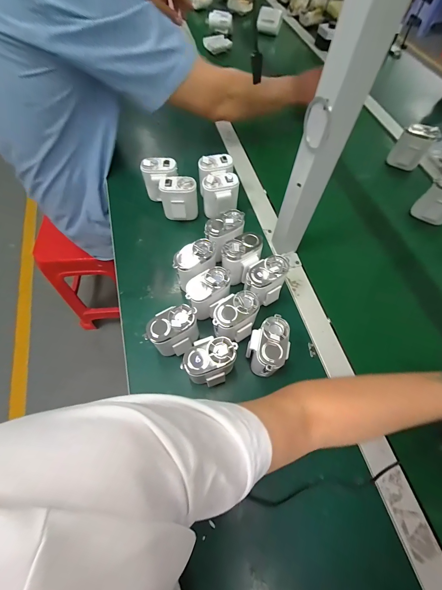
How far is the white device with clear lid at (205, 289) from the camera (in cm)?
39.6
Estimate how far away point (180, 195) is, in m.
0.479
